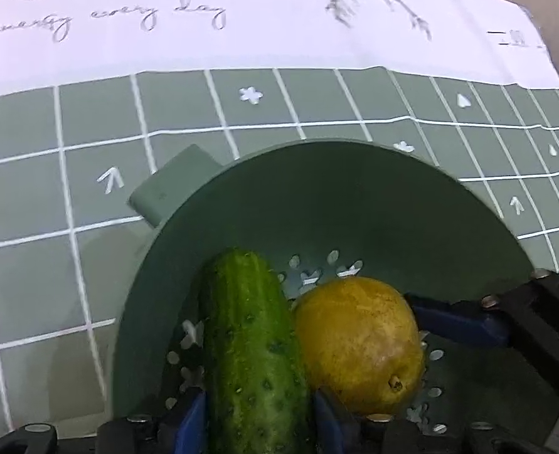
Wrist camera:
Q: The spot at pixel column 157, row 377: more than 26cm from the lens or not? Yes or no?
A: no
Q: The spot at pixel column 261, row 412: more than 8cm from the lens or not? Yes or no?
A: yes
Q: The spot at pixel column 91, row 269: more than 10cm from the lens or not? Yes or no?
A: yes
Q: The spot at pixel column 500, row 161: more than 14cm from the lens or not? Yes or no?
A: yes
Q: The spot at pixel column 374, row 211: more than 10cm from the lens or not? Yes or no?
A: yes
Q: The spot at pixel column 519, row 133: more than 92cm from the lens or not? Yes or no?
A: no
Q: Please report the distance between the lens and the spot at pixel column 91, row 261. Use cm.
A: ~21.0cm
